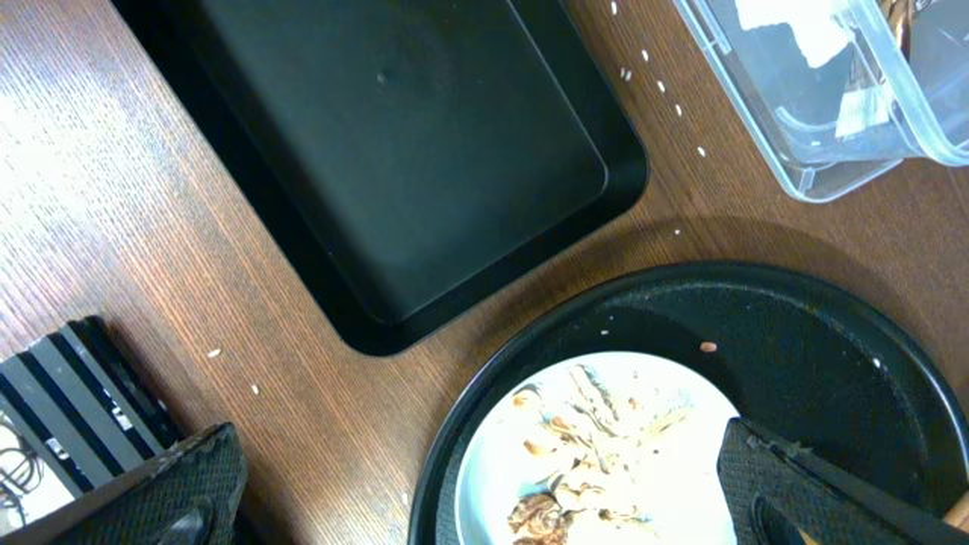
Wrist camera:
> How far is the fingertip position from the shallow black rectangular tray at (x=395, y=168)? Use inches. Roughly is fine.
roughly 9 inches
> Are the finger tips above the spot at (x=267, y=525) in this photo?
yes
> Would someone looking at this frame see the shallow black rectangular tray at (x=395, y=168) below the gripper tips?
no
